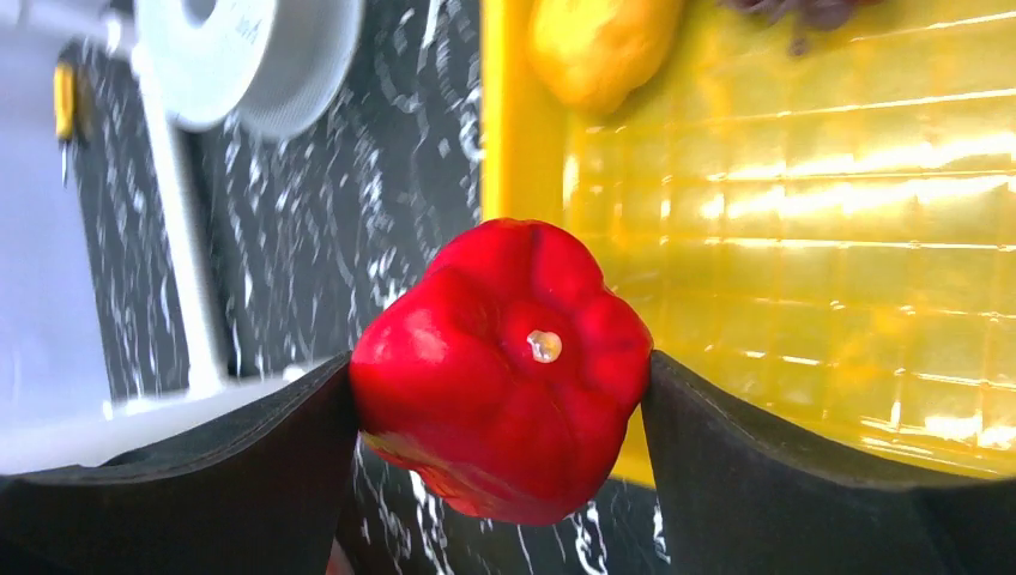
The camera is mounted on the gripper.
Could you tell me whether the red pepper located at (499, 370) would fit into a gap 10 cm wide? Reply YES or NO. Answer: YES
How far into the scene is the red pepper located at (499, 370), counting from the camera? (in cm) Round it. Answer: 11 cm
